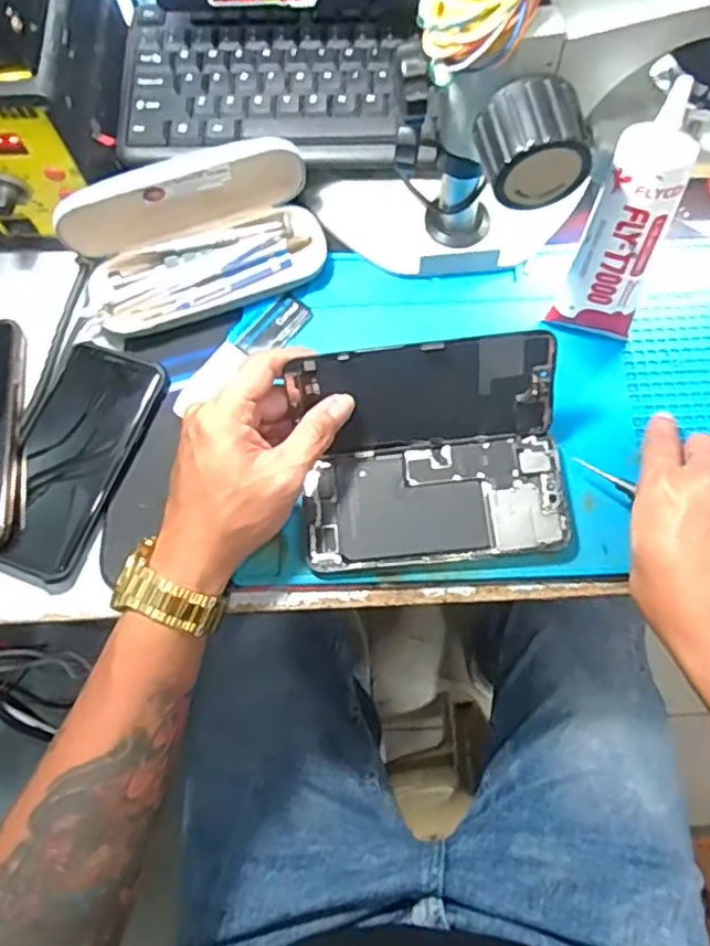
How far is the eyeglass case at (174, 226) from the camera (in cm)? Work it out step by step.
Opposite edges: (61, 243), (305, 163)
Physical size across the view ≈ 16.7 cm
Size in pixels = √((305 − 61)² + (243 − 163)²) = 257 px
Focal length ≈ 690 px
Depth = focal length × physical size / size in pixels = 690 × 16.7 / 257 = 44.8 cm
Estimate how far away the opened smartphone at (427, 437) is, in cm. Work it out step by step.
Opposite edges: (302, 501), (562, 470)
Physical size across the view ≈ 15.3 cm
Size in pixels = √((562 − 302)² + (501 − 470)²) = 262 px
Depth = focal length × physical size / size in pixels = 690 × 15.3 / 262 = 40.3 cm
